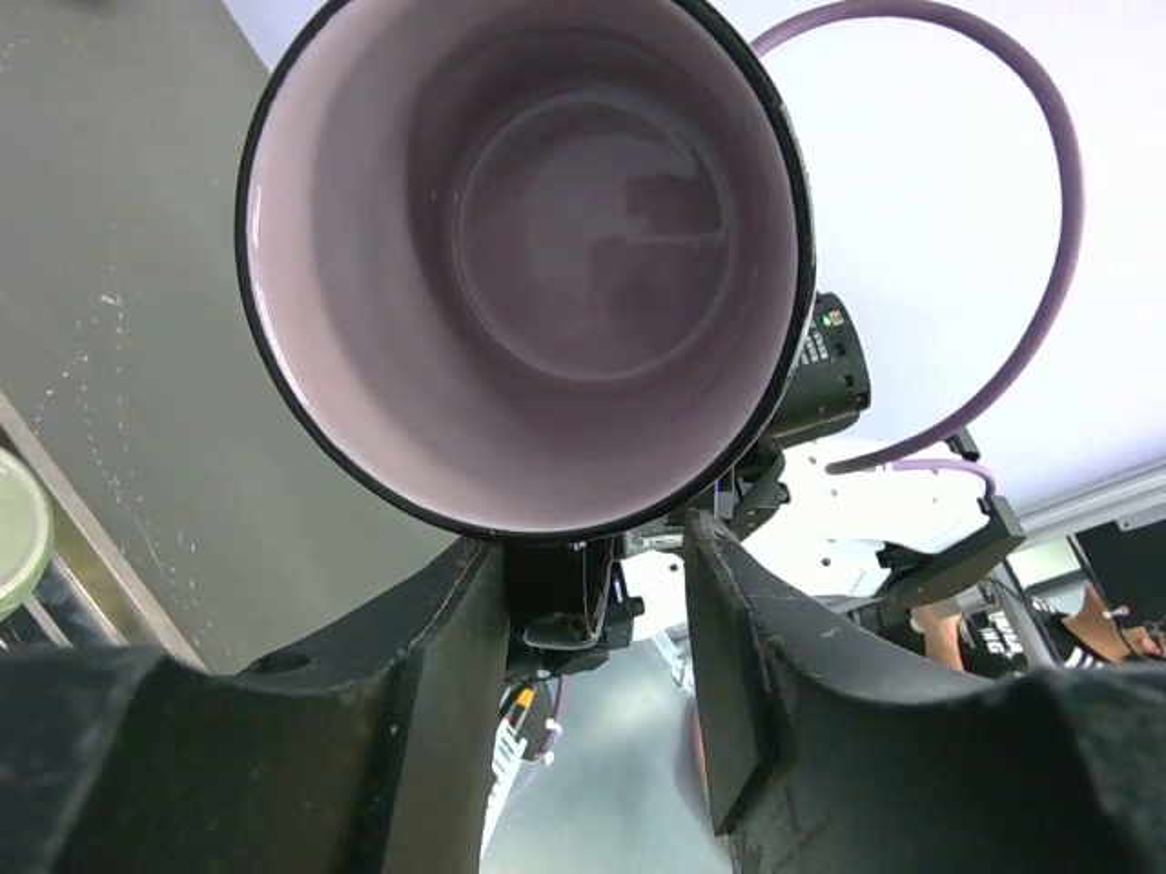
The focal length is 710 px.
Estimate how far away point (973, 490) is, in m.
0.46
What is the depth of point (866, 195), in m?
0.67
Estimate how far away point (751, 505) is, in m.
0.38
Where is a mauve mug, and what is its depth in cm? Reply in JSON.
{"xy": [523, 235], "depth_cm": 14.9}
